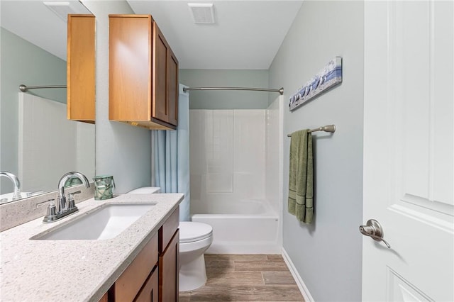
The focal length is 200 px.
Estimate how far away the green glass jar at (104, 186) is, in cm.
128.8
